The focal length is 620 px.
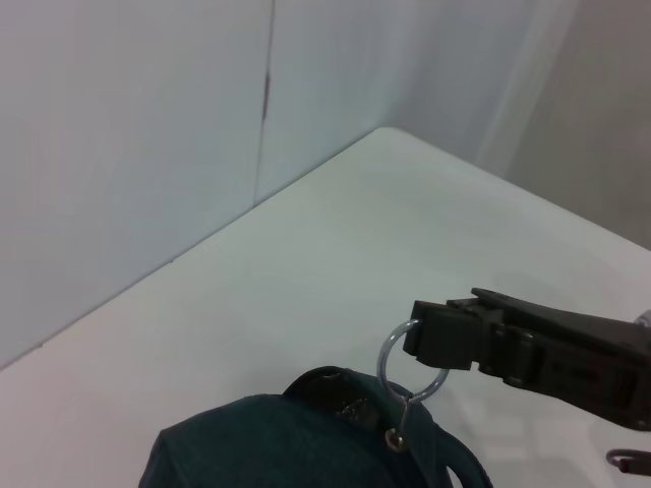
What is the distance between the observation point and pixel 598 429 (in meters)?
0.492

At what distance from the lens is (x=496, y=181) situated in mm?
724

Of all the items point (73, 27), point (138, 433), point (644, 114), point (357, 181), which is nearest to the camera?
point (73, 27)

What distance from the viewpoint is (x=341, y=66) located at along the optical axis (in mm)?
600

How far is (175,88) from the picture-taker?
0.431m

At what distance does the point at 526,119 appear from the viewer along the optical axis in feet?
4.073

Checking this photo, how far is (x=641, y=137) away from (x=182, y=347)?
1.008 metres

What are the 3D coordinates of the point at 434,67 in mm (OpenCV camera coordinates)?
(147, -228, 790)

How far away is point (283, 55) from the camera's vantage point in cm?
51.3

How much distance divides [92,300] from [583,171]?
1.041m

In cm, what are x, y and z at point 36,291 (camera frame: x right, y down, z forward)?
(-19.4, 3.1, 42.9)

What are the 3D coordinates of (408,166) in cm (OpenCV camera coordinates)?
(10.3, -9.3, 71.6)

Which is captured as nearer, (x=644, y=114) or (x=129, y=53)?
(x=129, y=53)

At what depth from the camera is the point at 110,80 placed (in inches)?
15.00

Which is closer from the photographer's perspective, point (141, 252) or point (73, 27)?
point (73, 27)

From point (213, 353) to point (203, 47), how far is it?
22.7 cm

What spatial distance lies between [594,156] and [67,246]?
1.068 m

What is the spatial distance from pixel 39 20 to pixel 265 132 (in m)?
0.254

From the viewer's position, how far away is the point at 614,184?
120.4 cm

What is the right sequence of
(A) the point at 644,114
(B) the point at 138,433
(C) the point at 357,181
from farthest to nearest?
(A) the point at 644,114, (C) the point at 357,181, (B) the point at 138,433

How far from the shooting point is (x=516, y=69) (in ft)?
3.468

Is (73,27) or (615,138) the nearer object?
(73,27)

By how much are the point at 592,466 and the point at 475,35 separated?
1.902 feet
